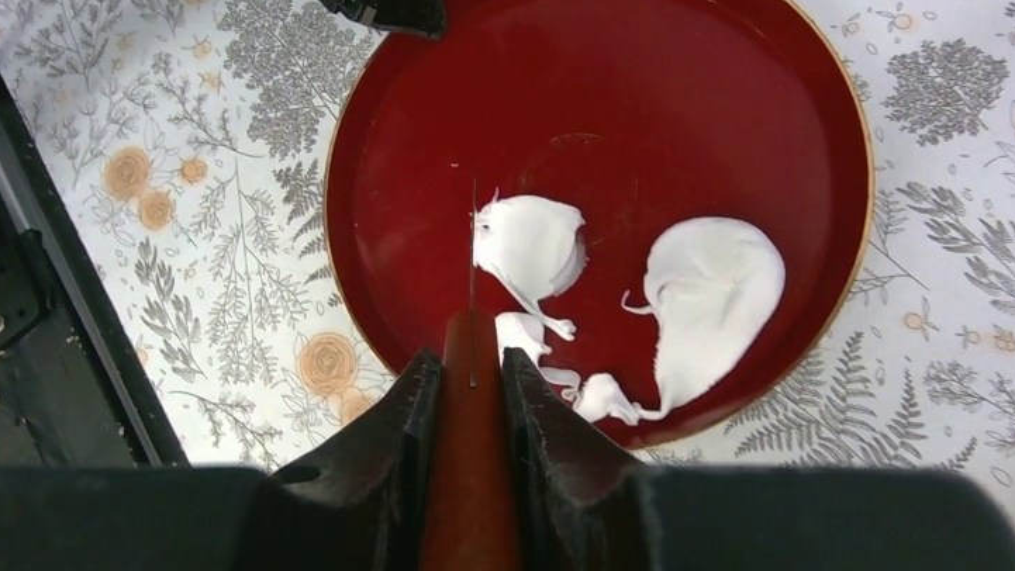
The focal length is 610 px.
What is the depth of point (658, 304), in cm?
33.8
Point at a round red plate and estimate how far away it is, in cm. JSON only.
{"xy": [629, 89], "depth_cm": 36.6}
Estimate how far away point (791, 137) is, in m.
0.341
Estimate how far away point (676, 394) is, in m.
0.329
